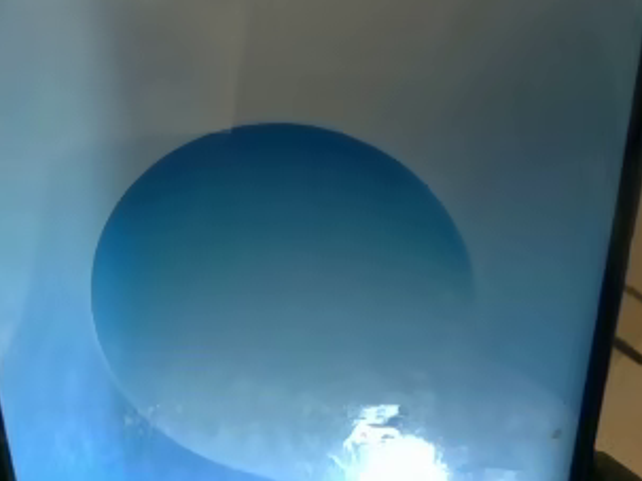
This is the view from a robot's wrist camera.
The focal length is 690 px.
Pixel [39, 410]: less than 1in from camera?
nope
What's the distance between pixel [471, 225] and pixel [327, 405]? In inches, please. No need to be exact.
Estimated: 1in.
Estimate depth: pixel [327, 405]. In inches, please. No need to be exact.
Looks like 3in.
I want to know how far pixel [149, 134] is from the camera. In inches, please. No need to be exact.
Roughly 3in from the viewpoint.
Does pixel [431, 407] sit beyond the 2in mark from the camera?
yep
Using depth, how far is pixel [431, 407] from pixel [382, 24]? In inches, please. No need to be exact.
2in
In this picture, how far from the camera is pixel [390, 132]? In inches, please. No need to be exact.
Pixel [390, 132] sits about 3in away.
